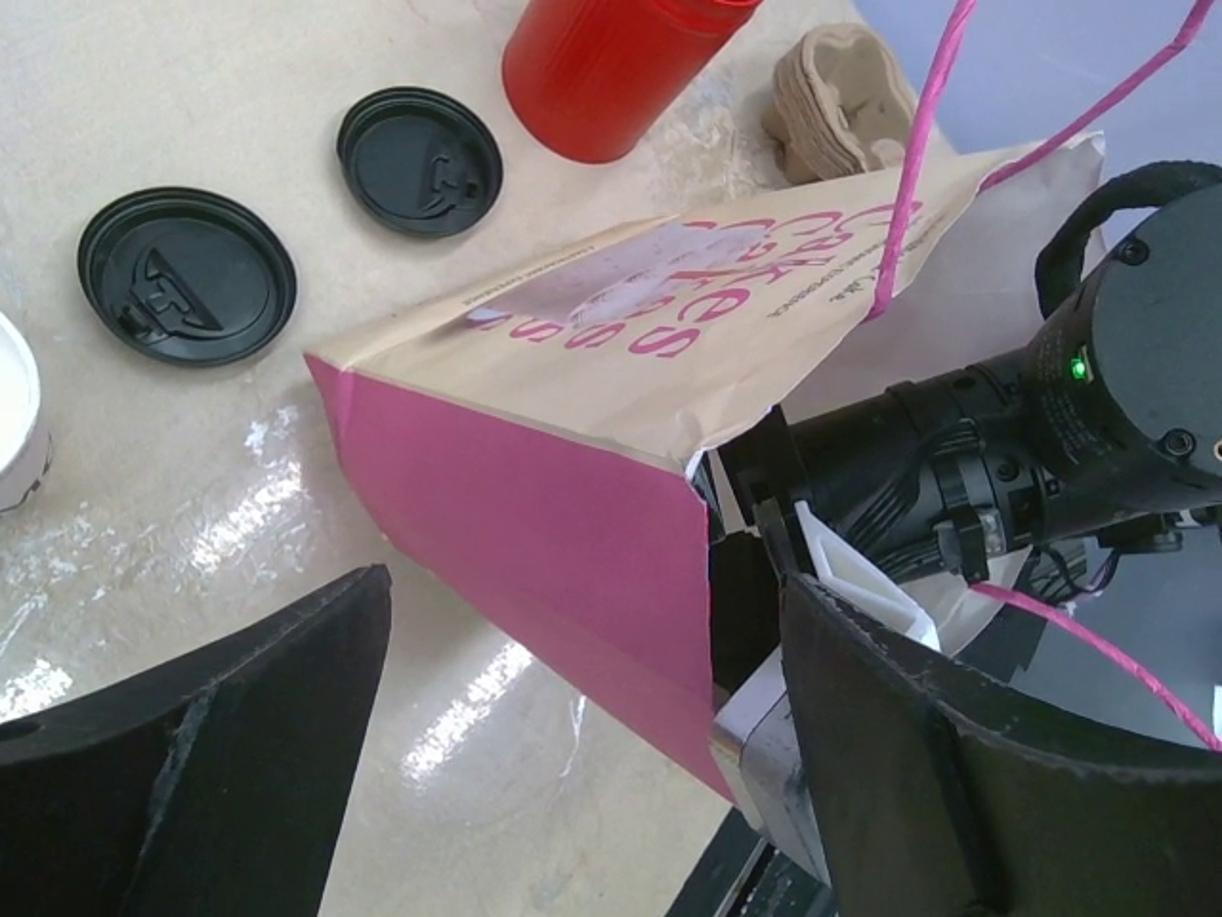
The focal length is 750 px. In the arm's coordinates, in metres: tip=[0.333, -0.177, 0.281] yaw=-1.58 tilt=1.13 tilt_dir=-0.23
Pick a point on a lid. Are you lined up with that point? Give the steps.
Lid: pixel (188, 276)
Spot straight below the gripper: (375, 622)
Offset right in the picture ≈ -0.105 m
Offset up in the picture ≈ 0.166 m
Picture right, in the arm's axes = (cos(yaw), sin(yaw)) = (cos(-1.58), sin(-1.58)) = (-0.009, -1.000)
Picture up, in the arm's axes = (-sin(yaw), cos(yaw)) = (1.000, -0.009)
Move = offset right * picture right + offset up * picture up = -0.105 * (-0.009, -1.000) + 0.166 * (1.000, -0.009) = (0.167, 0.104) m
Target = tip + move = (0.333, -0.177) + (0.167, 0.104) = (0.500, -0.073) m
Length of the move = sqrt(0.167^2 + 0.104^2) = 0.197 m
Lined up (within 0.02 m)? 0.197 >= 0.02, so no
